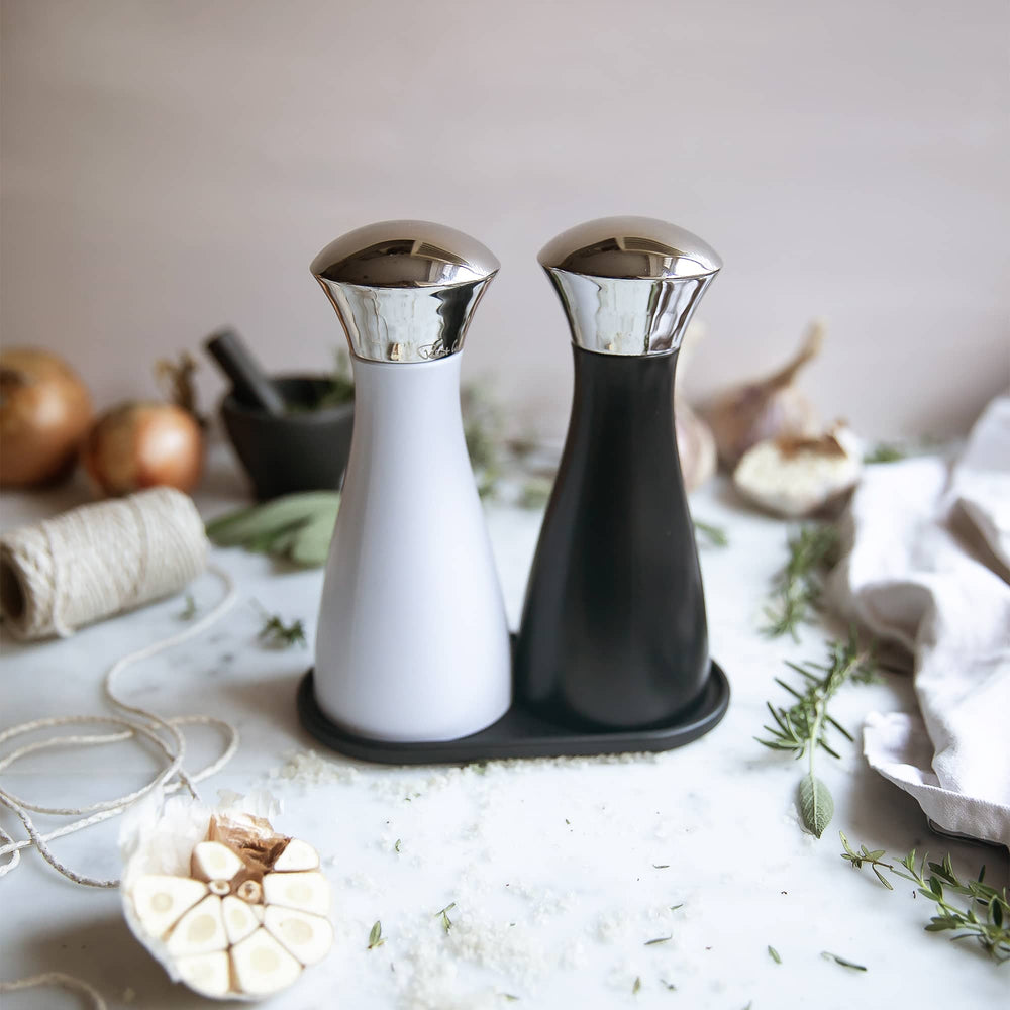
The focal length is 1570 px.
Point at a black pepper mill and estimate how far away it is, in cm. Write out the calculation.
Position in the image: (620, 492)
Opposite edges: (608, 726), (632, 217)
Span in the image = √((632 − 608)² + (726 − 217)²) = 510 px
Physical span ≈ 17.8 cm
Distance from the camera = focal length × physical span ÷ span in the image = 1570 × 17.8 ÷ 510 = 54.8 cm
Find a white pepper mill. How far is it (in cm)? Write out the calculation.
Position in the image: (408, 500)
Opposite edges: (404, 221), (416, 738)
Span in the image = √((416 − 404)² + (738 − 221)²) = 517 px
Physical span ≈ 17.8 cm
Distance from the camera = focal length × physical span ÷ span in the image = 1570 × 17.8 ÷ 517 = 54.1 cm
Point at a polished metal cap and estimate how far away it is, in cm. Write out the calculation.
Position in the image: (404, 288)
Opposite edges: (323, 290), (487, 286)
Span in the image = √((487 − 323)² + (290 − 286)²) = 164 px
Physical span ≈ 5.3 cm
Distance from the camera = focal length × physical span ÷ span in the image = 1570 × 5.3 ÷ 164 = 50.7 cm
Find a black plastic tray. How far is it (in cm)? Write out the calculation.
Position in the image: (519, 732)
Opposite edges: (316, 738), (719, 720)
Span in the image = √((719 − 316)² + (738 − 720)²) = 403 px
Physical span ≈ 14.7 cm
Distance from the camera = focal length × physical span ÷ span in the image = 1570 × 14.7 ÷ 403 = 57.3 cm
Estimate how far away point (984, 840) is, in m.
0.53
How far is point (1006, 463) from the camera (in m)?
0.76
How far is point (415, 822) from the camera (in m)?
0.54
